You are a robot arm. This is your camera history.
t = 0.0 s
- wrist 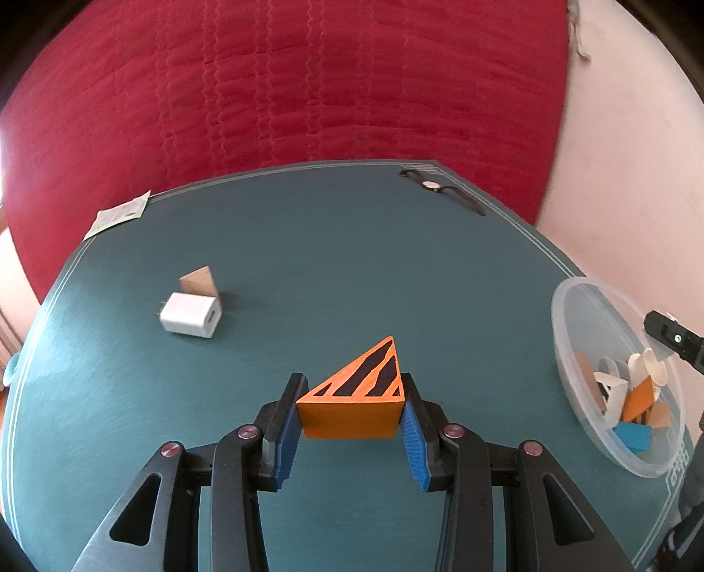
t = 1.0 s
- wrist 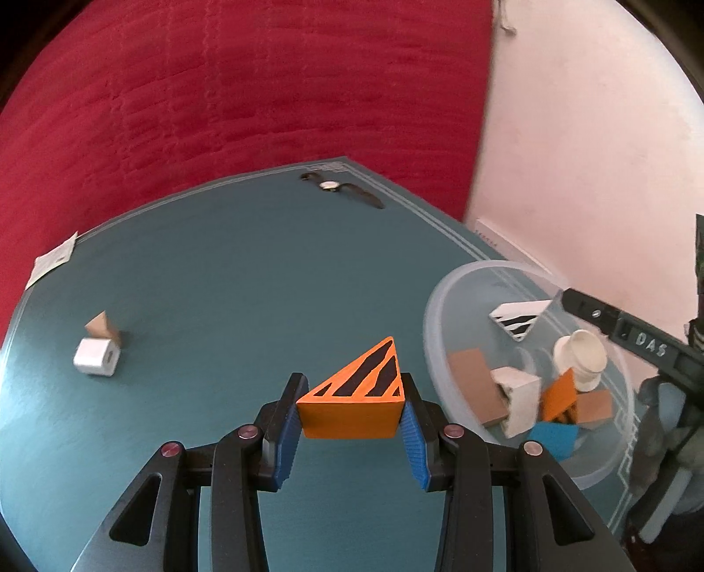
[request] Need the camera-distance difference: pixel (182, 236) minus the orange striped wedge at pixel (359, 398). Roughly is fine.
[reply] Around 22 centimeters
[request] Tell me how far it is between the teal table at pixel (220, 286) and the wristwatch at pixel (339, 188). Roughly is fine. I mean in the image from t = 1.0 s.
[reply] Around 27 centimeters
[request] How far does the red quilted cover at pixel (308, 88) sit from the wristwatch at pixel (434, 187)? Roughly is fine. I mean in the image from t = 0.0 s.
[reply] Around 32 centimeters
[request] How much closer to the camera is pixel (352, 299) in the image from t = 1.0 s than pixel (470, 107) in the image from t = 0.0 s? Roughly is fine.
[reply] 23 centimeters
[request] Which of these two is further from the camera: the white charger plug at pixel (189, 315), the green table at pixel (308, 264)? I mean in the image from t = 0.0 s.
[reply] The green table
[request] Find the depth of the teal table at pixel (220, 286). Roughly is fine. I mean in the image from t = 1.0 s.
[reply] Around 25 centimeters
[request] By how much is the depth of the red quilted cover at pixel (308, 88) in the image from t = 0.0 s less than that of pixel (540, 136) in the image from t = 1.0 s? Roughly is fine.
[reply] 14 centimeters
